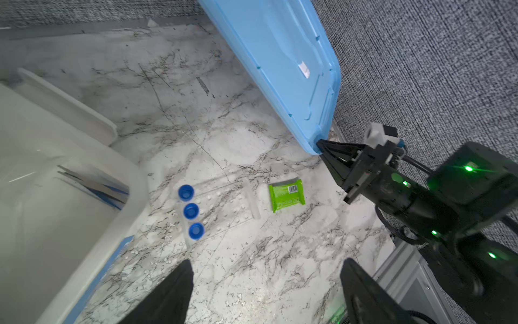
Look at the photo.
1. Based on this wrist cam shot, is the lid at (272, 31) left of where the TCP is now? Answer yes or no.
No.
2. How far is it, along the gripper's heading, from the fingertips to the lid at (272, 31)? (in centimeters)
Approx. 24.5 cm.
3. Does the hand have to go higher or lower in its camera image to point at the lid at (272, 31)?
Up.
